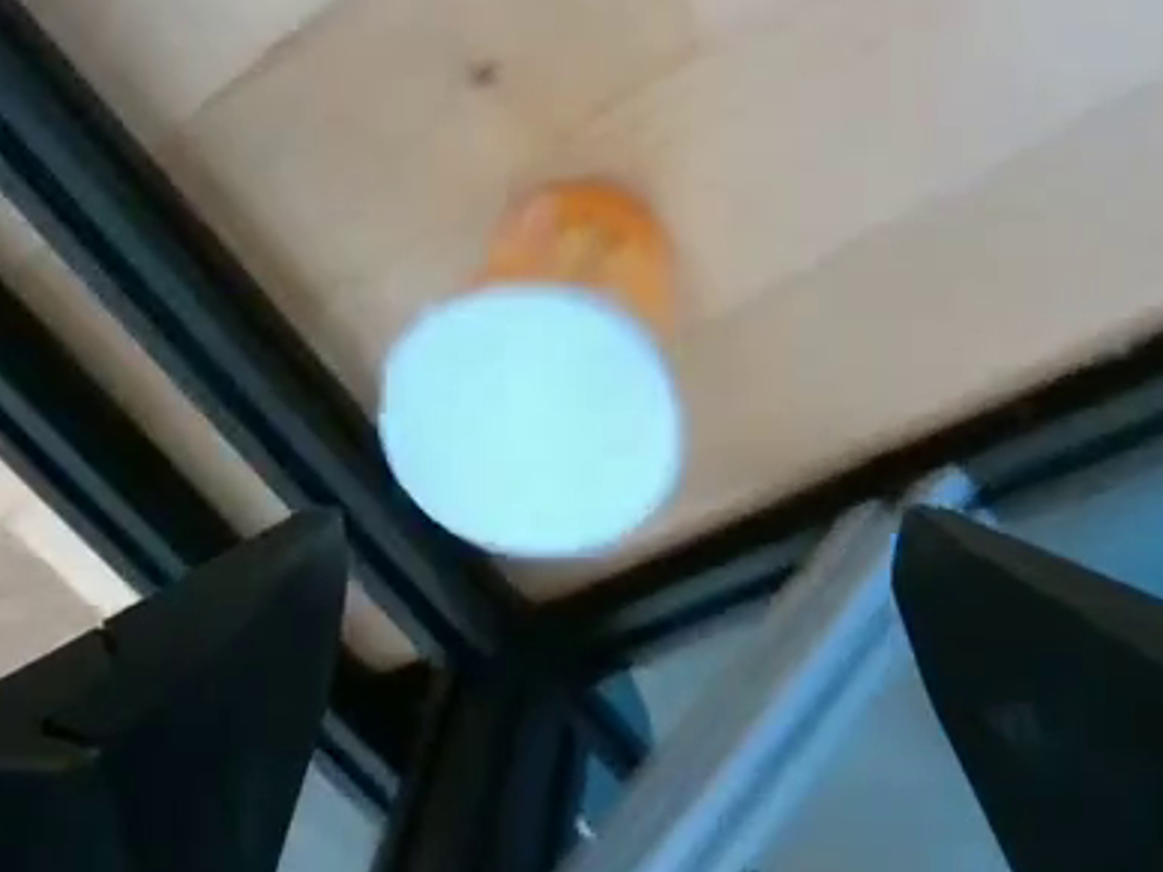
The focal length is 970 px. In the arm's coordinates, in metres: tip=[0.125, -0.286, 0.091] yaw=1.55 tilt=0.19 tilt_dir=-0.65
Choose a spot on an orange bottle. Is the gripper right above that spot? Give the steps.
Orange bottle: pixel (553, 379)
Where the gripper would land: (613, 412)
Gap right in the picture ≈ -0.008 m
Gap up in the picture ≈ 0.005 m
Picture right, in the arm's axes = (cos(yaw), sin(yaw)) = (cos(1.55), sin(1.55)) = (0.021, 1.000)
Picture up, in the arm's axes = (-sin(yaw), cos(yaw)) = (-1.000, 0.021)
Move = gap right · picture right + gap up · picture up = -0.008 · (0.021, 1.000) + 0.005 · (-1.000, 0.021) = (-0.005, -0.008) m
Target = tip + move = (0.125, -0.286) + (-0.005, -0.008) = (0.120, -0.294) m
Length of the move = √((-0.005)² + (-0.008)²) = 0.009 m
Lined up (within 0.02 m)? 0.009 < 0.02, so yes
